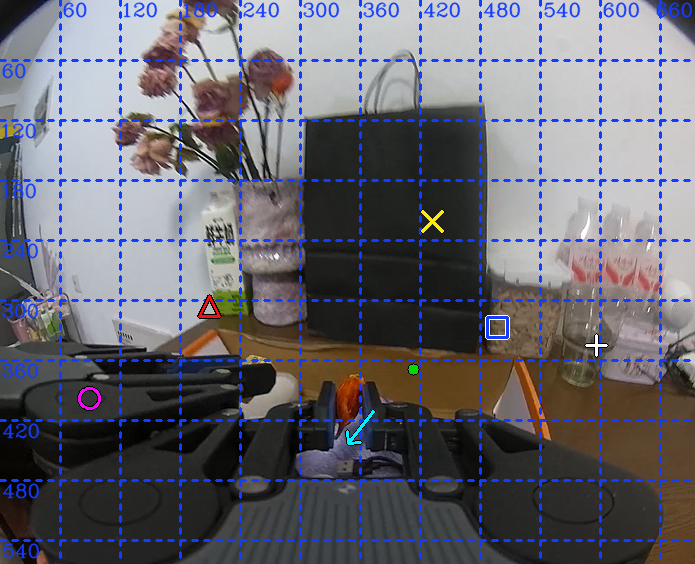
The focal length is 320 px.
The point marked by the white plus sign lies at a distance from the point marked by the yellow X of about 27 centimeters.
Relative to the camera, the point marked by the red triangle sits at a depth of 77 centimeters.
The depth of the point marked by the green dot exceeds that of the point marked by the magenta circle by 23 centimeters.
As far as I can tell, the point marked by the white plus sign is 32 centimeters from the camera.
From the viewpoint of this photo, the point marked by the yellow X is 38 centimeters away.
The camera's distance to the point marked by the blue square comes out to 40 centimeters.
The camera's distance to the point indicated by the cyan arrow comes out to 23 centimeters.
